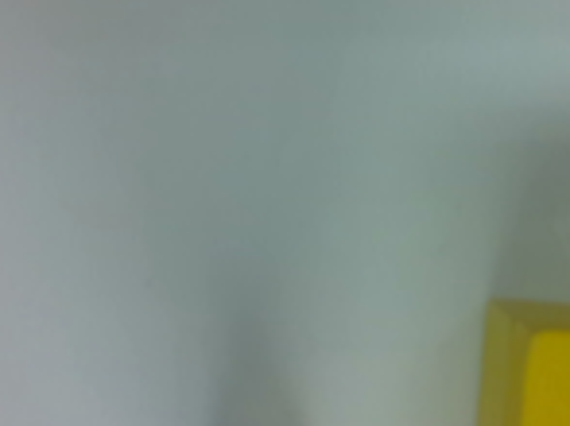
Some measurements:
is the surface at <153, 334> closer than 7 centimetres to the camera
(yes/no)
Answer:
No.
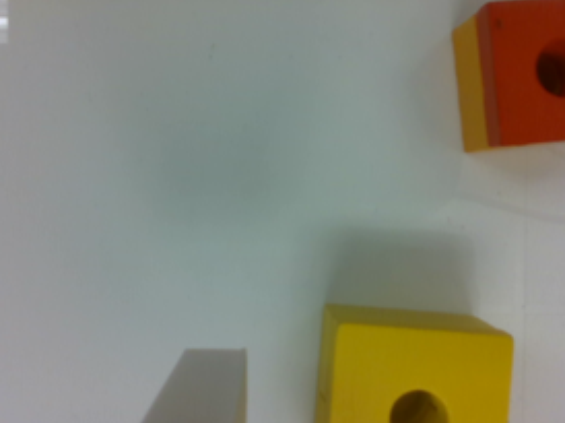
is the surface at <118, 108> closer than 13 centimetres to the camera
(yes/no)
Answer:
No.
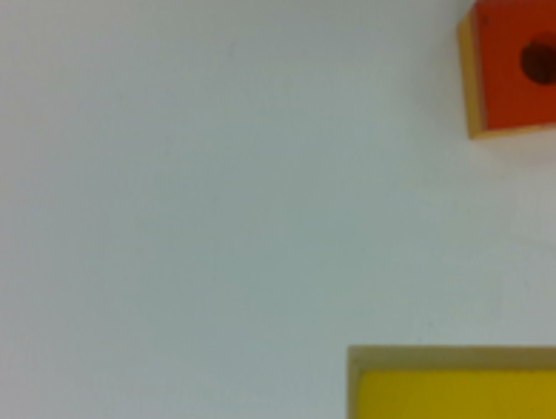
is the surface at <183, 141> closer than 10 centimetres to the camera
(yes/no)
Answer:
No.
